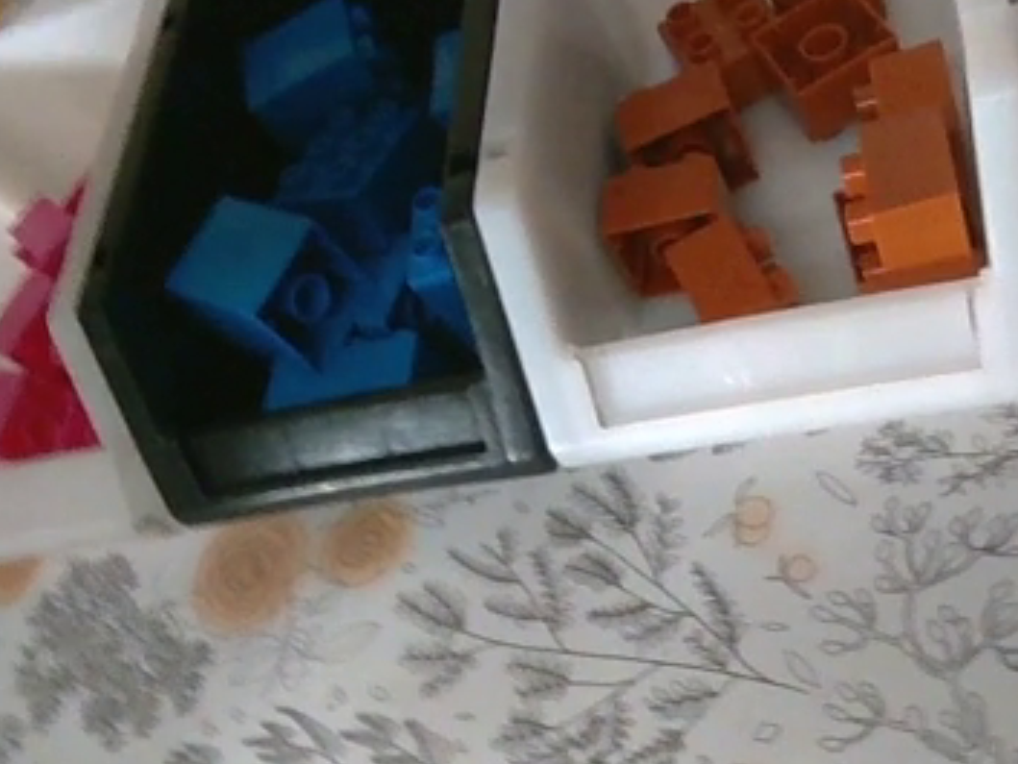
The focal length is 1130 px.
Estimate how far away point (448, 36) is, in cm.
33.5
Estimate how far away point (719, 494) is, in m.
0.297
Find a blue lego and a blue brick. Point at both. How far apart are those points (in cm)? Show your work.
Blue lego: at (318, 61), depth: about 33.9 cm
Blue brick: at (356, 177), depth: about 32.0 cm
Difference across the image: about 4.4 cm
Depth difference = 33.9 - 32.0 = 1.9 cm
Straight-line distance = sqrt(difference across the image^2 + depth difference^2) = sqrt(4.4^2 + 1.9^2) = 4.8 cm
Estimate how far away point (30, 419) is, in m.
0.375
